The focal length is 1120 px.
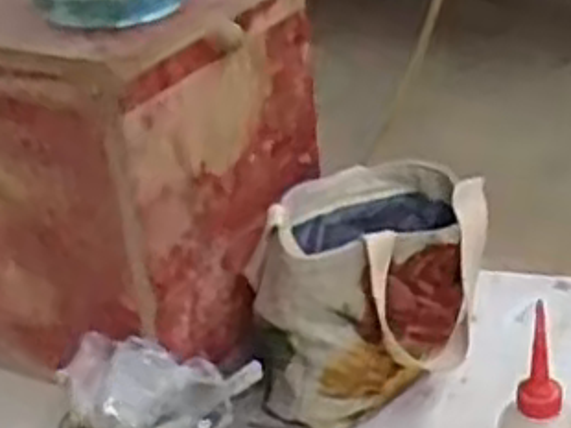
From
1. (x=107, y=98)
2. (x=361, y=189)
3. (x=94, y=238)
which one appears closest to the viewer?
(x=107, y=98)

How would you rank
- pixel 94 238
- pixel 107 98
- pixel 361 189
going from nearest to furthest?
pixel 107 98, pixel 94 238, pixel 361 189

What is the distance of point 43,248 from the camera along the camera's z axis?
0.88m

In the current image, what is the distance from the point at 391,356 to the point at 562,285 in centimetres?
24.0

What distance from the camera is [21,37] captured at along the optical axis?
2.758 ft

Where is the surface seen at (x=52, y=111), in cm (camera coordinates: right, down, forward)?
(-16.1, -7.0, 79.4)

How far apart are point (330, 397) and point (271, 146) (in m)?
0.22

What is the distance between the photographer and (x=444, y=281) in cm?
86.4

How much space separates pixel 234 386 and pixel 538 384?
0.23 meters

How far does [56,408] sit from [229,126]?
279 millimetres

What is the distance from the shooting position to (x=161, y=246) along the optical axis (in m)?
0.84

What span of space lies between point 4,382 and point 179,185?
0.867ft

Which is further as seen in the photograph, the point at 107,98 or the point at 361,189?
the point at 361,189

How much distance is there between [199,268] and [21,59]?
204 millimetres

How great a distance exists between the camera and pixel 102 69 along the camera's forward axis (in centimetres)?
74.8

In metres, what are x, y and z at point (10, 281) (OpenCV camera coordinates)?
(-0.221, 0.055, 0.913)

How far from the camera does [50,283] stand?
2.924ft

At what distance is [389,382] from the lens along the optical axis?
0.87 m

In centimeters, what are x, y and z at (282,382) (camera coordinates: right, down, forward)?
(-0.2, 13.1, 86.4)

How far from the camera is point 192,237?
857 mm

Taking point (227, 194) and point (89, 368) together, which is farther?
point (227, 194)

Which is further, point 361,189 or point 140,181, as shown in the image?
point 361,189

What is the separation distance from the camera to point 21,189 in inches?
33.66
